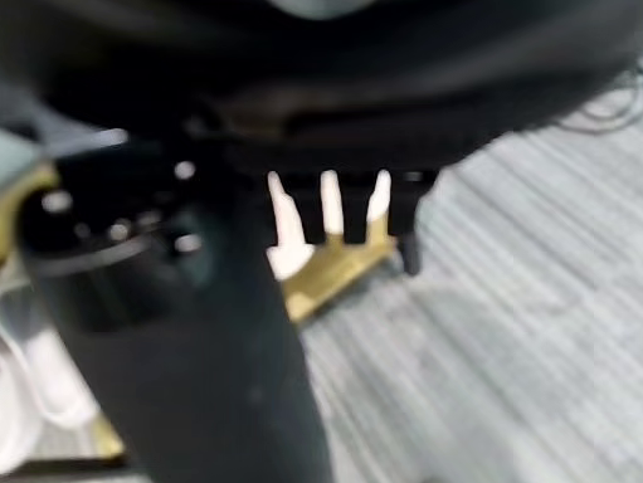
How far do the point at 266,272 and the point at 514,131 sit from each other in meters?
0.04

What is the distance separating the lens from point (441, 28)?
43 mm

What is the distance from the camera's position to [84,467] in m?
0.51

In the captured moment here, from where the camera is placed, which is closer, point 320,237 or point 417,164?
point 417,164

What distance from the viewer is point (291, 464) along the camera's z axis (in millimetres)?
70

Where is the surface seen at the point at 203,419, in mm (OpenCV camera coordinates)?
(-18, 28, 60)

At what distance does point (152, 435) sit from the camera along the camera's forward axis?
0.203ft

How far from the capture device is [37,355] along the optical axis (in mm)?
385

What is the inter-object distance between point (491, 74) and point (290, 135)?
0.091ft

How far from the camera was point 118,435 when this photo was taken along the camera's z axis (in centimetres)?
6.4

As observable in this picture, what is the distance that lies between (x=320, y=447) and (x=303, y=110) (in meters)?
0.06

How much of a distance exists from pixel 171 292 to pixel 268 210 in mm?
38

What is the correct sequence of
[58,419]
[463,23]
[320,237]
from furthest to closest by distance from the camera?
[58,419], [320,237], [463,23]

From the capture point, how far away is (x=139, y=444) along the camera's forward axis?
6.4 cm

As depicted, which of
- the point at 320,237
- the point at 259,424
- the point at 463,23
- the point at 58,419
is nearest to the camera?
the point at 463,23

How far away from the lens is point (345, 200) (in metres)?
0.11

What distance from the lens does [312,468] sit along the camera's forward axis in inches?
2.93

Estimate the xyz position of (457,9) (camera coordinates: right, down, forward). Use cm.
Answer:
(1.6, -2.6, 4.2)

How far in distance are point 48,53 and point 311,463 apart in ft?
0.25

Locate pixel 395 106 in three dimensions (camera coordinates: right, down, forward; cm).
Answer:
(1.0, -1.8, 5.0)

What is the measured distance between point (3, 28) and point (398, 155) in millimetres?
53
